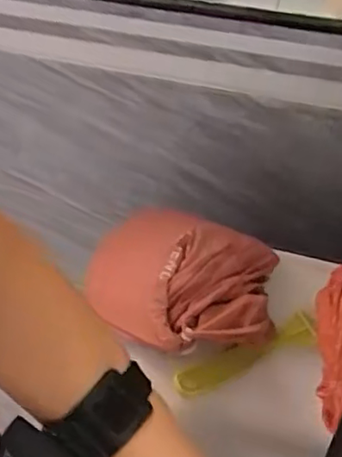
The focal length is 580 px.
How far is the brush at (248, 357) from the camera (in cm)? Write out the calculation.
Edges: (175, 387), (314, 324)
Real size parallel to the image plane ≈ 14.5 cm
Apparent size = √((314 - 175)² + (387 - 324)²) = 153 px
Distance = focal length × real size / apparent size = 580 × 14.5 / 153 = 55.0 cm
